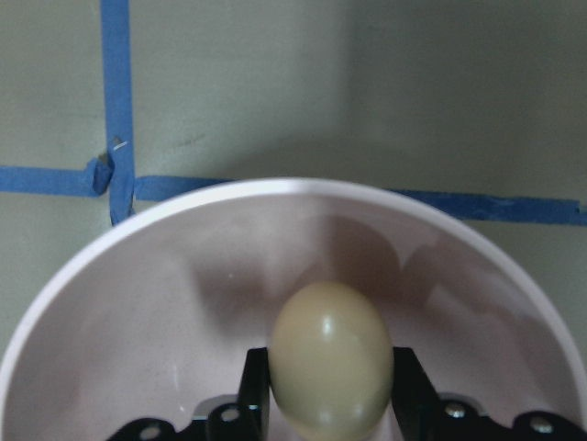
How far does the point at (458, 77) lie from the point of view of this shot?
15.2 centimeters

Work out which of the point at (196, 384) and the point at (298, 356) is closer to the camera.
The point at (298, 356)

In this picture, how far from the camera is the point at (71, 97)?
15.2 centimeters

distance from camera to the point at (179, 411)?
16.0 centimeters

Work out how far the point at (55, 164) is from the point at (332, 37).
11.1 centimeters

